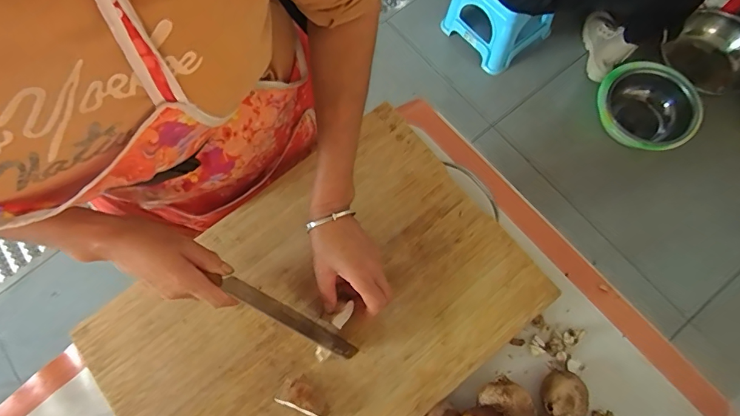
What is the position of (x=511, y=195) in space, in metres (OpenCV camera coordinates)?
(0.184, -0.016, 0.552)

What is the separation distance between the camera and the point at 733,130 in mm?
1294

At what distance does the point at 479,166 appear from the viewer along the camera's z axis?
568mm

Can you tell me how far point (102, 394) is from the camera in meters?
0.484

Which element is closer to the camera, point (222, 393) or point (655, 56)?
point (222, 393)

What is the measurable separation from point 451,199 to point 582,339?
22.4 cm

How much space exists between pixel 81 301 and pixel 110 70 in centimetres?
136.0

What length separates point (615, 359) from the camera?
19.06 inches

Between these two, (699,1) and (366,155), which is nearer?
(366,155)

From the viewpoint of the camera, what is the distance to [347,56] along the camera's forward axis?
1.312 ft

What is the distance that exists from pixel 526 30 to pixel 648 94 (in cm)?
42.0

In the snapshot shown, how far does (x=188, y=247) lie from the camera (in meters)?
0.415

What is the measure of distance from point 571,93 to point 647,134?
0.326 metres

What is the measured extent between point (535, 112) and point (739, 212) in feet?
2.205

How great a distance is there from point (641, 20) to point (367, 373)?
1252mm

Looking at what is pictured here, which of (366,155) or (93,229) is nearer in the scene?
(93,229)

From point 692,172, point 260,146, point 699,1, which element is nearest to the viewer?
point 260,146

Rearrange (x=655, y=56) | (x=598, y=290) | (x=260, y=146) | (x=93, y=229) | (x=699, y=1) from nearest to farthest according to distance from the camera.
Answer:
(x=93, y=229), (x=260, y=146), (x=598, y=290), (x=699, y=1), (x=655, y=56)

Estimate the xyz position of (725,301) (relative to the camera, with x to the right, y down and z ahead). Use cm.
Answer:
(97.6, 25.6, 116.0)

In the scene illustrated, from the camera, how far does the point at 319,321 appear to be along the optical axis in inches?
19.64

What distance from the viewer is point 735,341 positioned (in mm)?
1112

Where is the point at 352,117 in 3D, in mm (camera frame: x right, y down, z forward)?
(-18, -92, 427)

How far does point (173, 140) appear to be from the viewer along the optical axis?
29.3cm
